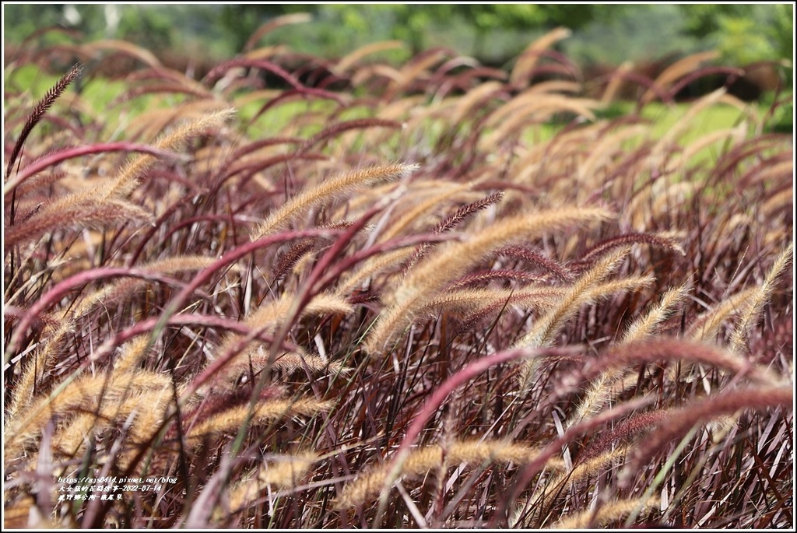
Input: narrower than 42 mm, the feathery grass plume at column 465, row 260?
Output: yes
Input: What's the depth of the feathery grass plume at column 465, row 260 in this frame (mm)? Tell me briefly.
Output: About 995 mm.
